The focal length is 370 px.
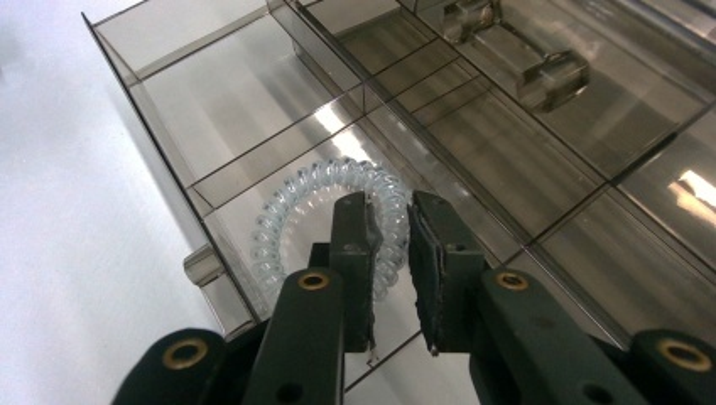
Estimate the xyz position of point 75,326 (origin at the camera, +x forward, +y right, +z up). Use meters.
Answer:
(0.137, -0.106, -0.047)

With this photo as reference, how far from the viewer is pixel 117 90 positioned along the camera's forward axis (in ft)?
0.62

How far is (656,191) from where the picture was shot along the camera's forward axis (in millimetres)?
166

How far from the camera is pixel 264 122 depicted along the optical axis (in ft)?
0.59

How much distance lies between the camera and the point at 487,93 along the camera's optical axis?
0.19 m

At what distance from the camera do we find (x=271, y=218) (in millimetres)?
110

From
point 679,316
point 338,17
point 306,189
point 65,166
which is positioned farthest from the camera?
point 338,17

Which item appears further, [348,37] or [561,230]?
[348,37]

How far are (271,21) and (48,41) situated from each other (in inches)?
4.92

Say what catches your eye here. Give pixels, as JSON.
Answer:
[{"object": "clear spiral hair tie", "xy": [279, 228]}]

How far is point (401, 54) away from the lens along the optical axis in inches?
7.85

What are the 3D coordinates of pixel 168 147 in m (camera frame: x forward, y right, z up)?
(0.171, -0.088, 0.025)

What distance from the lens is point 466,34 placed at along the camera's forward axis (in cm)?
8.6

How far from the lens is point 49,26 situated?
0.21 m

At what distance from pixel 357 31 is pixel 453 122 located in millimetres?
78

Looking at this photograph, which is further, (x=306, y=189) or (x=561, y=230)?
(x=561, y=230)

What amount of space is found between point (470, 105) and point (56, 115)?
0.21 m

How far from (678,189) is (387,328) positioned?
5.82 inches
